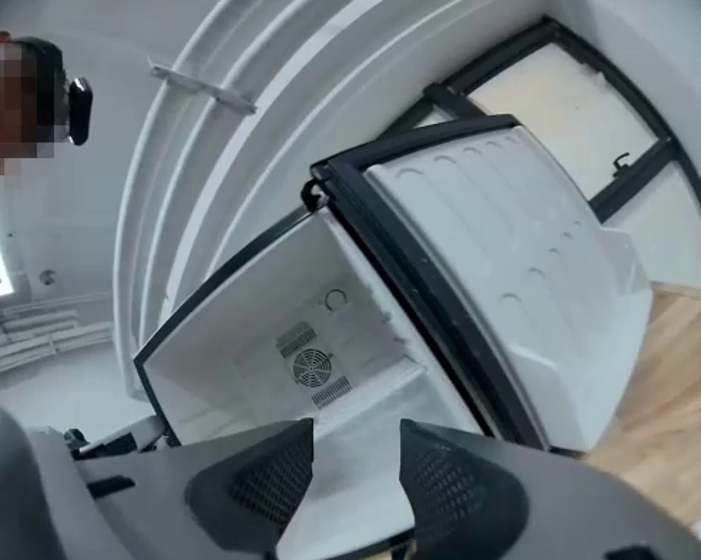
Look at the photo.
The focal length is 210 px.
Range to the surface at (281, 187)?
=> 94.7 cm
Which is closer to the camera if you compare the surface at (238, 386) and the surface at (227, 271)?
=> the surface at (227, 271)
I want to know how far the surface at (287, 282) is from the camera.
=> 35.8 cm
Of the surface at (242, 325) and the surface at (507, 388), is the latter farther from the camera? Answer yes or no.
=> no
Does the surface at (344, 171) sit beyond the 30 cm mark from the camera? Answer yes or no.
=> no
